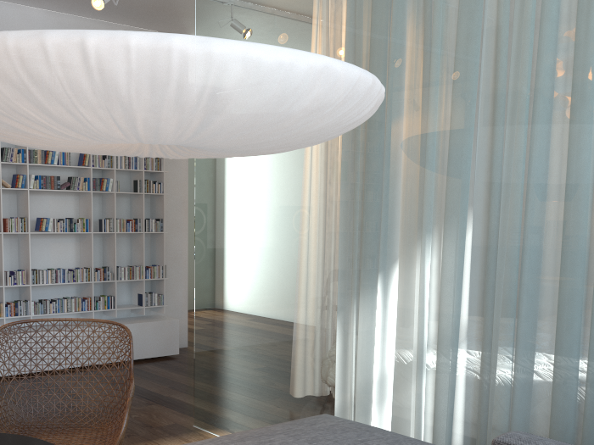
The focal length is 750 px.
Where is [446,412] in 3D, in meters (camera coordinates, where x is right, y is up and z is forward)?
(0.60, -0.76, 2.94)

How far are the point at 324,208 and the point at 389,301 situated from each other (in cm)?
57

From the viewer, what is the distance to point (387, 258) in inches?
126

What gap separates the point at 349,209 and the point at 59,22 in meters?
3.74

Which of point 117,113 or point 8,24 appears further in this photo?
point 8,24

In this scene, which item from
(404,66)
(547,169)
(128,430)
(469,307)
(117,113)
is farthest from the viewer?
(128,430)

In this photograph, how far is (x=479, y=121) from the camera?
2.86 meters

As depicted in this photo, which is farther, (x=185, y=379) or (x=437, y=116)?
(x=185, y=379)

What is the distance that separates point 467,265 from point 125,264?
4.17m

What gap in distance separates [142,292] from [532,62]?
4.37 meters

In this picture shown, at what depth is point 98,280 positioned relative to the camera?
6.06 meters

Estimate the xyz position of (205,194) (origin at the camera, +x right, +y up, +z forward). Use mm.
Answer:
(-508, 153, 4205)

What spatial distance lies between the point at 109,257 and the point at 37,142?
4.12 metres

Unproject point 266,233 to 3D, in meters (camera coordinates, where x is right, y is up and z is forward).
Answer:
(-0.16, -0.06, 3.81)

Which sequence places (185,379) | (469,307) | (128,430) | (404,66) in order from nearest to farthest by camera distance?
(469,307) → (404,66) → (128,430) → (185,379)

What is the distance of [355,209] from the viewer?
10.9ft

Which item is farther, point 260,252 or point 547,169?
point 260,252

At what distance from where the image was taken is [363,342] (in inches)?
129

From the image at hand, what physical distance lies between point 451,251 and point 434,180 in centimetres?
29

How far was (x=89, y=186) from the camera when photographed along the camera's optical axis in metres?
6.01

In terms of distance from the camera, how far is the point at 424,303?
9.96 ft

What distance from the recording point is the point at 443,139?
2985 millimetres

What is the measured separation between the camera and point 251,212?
3.89 m
